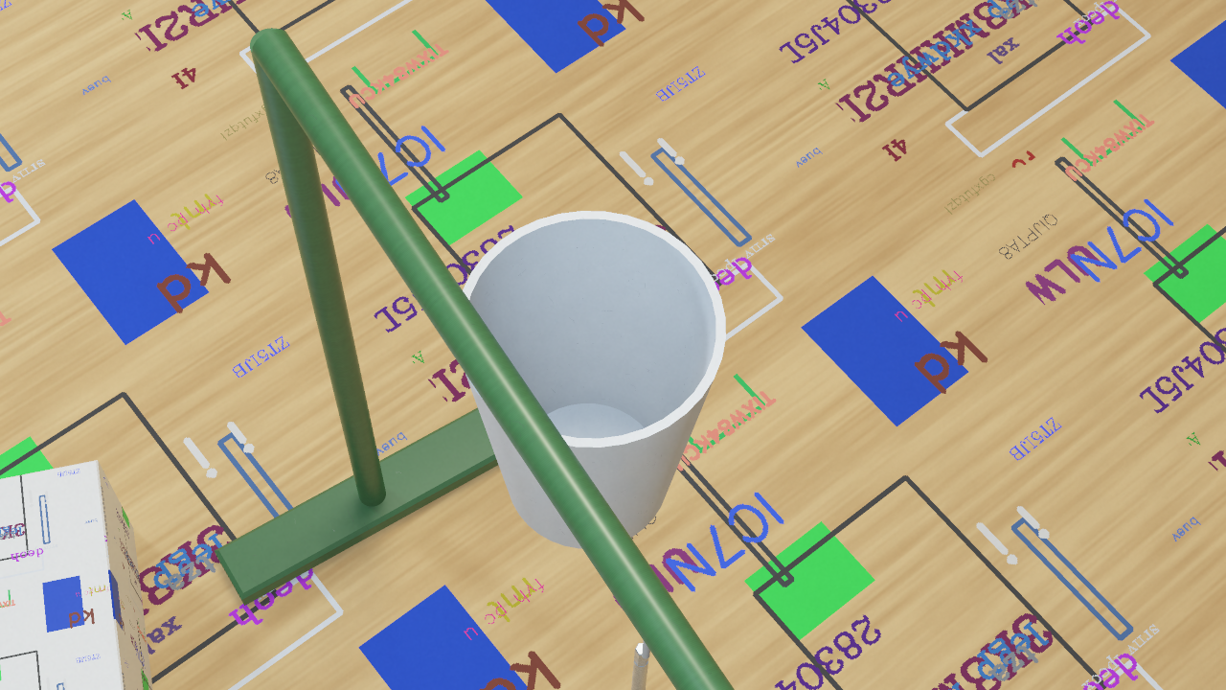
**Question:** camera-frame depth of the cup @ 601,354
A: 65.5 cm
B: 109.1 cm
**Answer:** A

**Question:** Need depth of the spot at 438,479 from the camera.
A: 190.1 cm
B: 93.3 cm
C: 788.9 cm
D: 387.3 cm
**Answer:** B

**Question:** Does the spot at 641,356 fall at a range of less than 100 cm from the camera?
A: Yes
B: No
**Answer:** A

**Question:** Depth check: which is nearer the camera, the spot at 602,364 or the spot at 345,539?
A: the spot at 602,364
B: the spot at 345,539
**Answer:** A

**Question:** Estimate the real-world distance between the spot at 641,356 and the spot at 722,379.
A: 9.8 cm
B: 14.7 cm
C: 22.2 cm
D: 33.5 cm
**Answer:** D

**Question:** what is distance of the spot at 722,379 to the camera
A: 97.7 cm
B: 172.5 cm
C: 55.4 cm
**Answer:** A

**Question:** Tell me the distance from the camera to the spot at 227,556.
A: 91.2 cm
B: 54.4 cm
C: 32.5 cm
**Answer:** A

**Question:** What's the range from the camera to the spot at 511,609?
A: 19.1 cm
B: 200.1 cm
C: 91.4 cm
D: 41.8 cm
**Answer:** C

